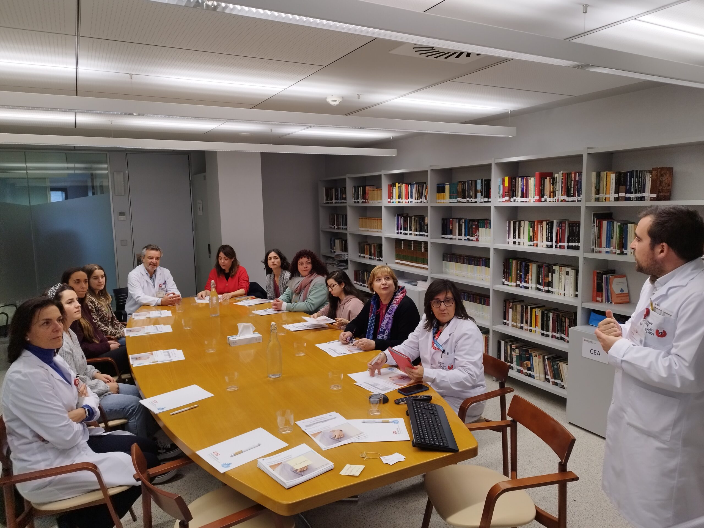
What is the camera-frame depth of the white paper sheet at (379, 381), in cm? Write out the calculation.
Edge pixels: (356, 384), (407, 376)
Real size parallel to the image plane ≈ 29.2 cm
Size in the image = sqrt((407 - 356)^2 + (384 - 376)^2) = 52 px
Focal length ≈ 480 px
Distance from the camera = focal length * real size / size in the image = 480 * 29.2 / 52 = 269.5 cm
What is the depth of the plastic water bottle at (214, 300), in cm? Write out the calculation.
Edge pixels: (213, 280), (213, 316)
Real size parallel to the image plane ≈ 34.7 cm
Size in the image = 316 - 280 = 36 px
Distance from the camera = focal length * real size / size in the image = 480 * 34.7 / 36 = 462.7 cm
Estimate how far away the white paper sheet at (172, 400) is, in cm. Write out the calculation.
Edge pixels: (140, 401), (213, 394)
Real size parallel to the image plane ≈ 38.7 cm
Size in the image = sqrt((213 - 140)^2 + (401 - 394)^2) = 73 px
Distance from the camera = focal length * real size / size in the image = 480 * 38.7 / 73 = 254.5 cm
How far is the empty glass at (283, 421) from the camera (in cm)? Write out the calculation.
Edge pixels: (284, 409), (284, 433)
Real size parallel to the image plane ≈ 10.9 cm
Size in the image = 433 - 409 = 24 px
Distance from the camera = focal length * real size / size in the image = 480 * 10.9 / 24 = 218.0 cm
